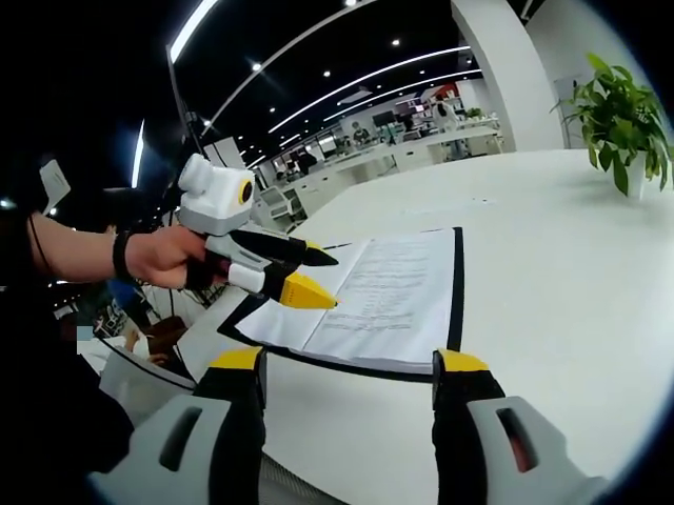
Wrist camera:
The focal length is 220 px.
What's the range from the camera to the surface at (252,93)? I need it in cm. 323.3
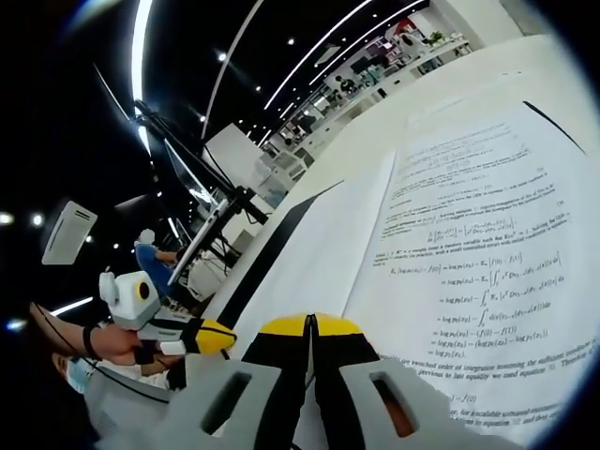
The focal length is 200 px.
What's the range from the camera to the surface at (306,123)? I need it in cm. 434.6
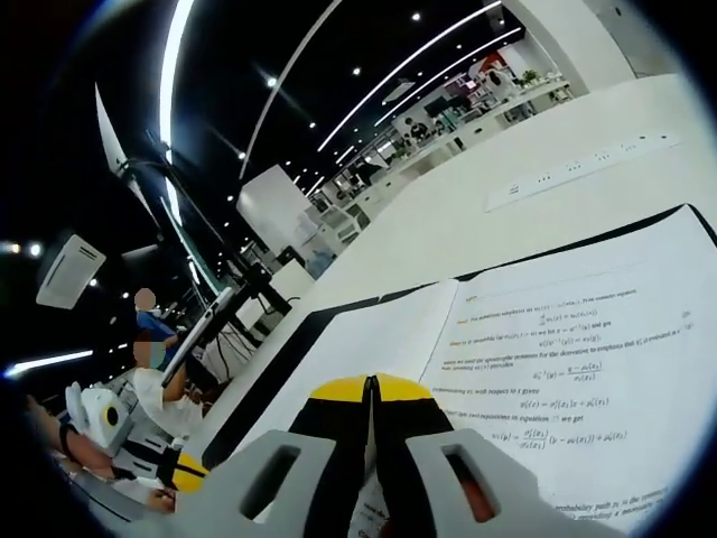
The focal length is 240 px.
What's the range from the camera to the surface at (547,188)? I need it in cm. 18.5
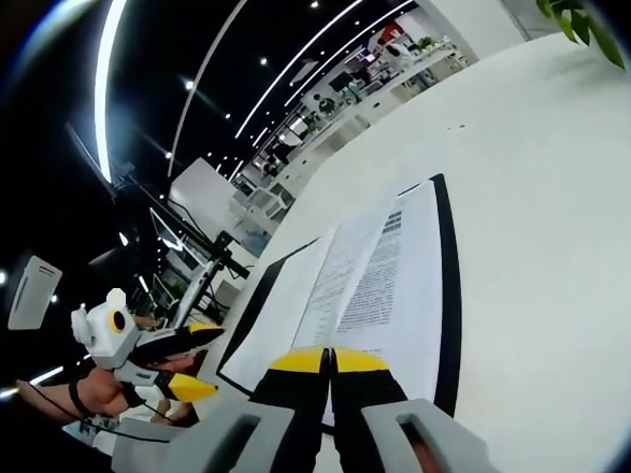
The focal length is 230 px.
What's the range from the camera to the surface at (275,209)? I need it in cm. 346.8
